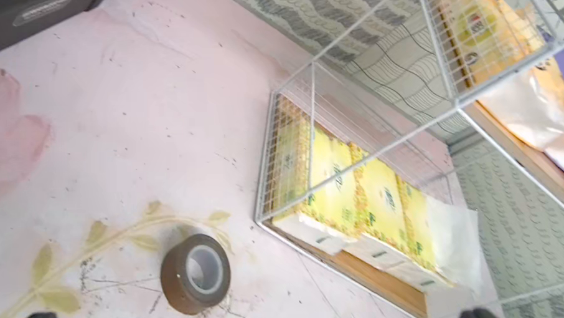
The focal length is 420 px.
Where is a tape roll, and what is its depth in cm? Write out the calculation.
Location: (193, 272)
Edge pixels: (163, 290), (227, 258)
Apparent span = √((227 − 163)² + (290 − 258)²) = 72 px
Actual span ≈ 6.0 cm
Distance = focal length × actual span ÷ apparent span = 420 × 6.0 ÷ 72 = 35.0 cm
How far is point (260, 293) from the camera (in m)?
0.417
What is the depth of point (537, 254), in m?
0.809
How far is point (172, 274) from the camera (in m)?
0.345
